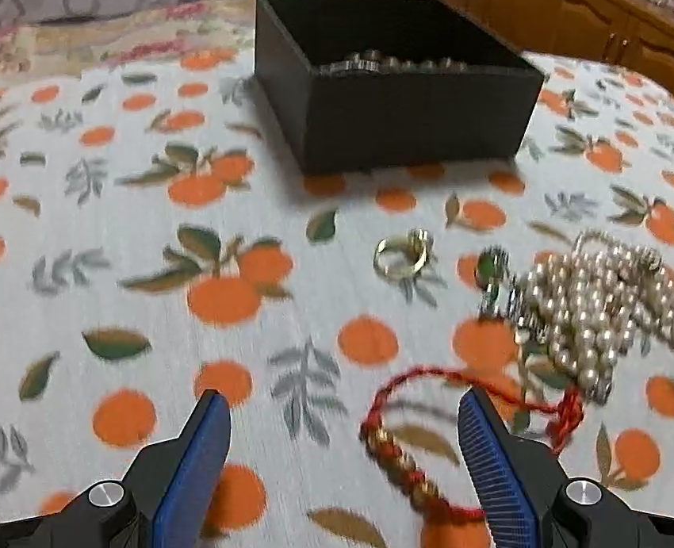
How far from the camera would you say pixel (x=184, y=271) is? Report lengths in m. 0.185
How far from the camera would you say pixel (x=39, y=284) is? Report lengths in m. 0.172
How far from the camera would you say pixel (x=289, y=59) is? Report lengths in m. 0.216
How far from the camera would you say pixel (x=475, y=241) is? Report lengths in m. 0.212
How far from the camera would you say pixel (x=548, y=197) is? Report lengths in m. 0.242
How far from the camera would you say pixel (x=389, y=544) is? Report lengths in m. 0.123
